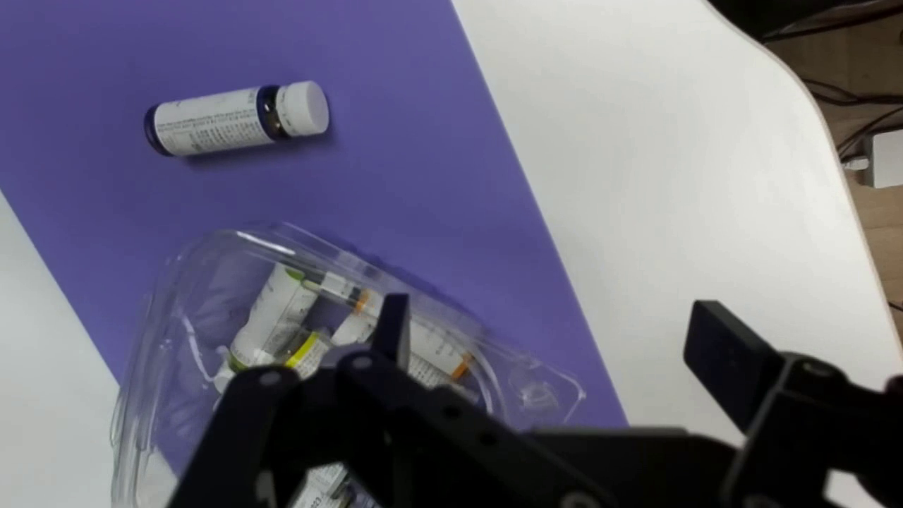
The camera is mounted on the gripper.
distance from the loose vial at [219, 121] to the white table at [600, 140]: 6.4 inches
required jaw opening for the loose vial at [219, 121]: 1.0 inches
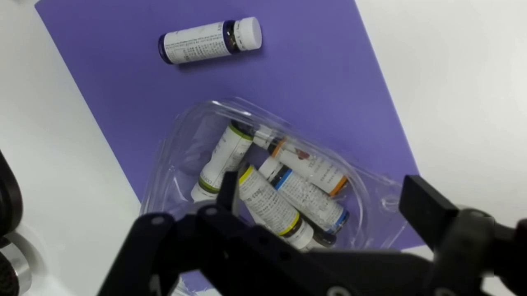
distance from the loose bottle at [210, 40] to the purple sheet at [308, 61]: 3.0 inches
